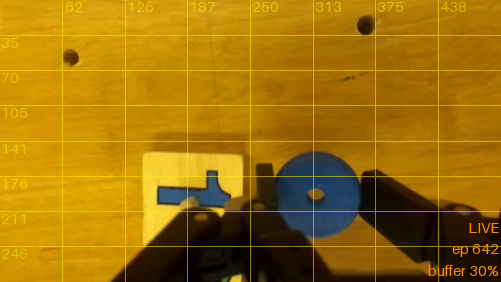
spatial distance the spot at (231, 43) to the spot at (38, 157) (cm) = 13
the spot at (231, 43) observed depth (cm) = 20
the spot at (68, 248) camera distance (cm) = 22
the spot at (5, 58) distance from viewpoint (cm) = 22
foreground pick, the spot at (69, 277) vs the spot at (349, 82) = spot at (349, 82)
